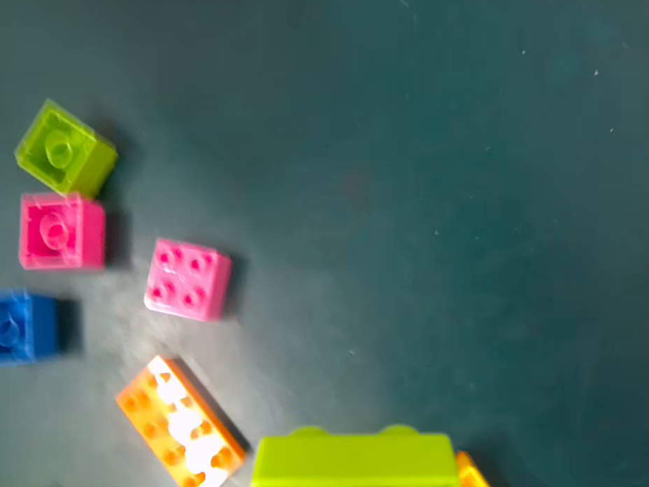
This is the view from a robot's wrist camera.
The camera is staying still. Which way should the orange brick located at x=164, y=406 move so it's centred from side to side in the photo? Answer in JSON.
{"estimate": "right"}
The gripper's maximum opening is 0.86 in. Is the orange brick located at x=164, y=406 narrow enough to go between the fingers? Answer in JSON.
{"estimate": false}
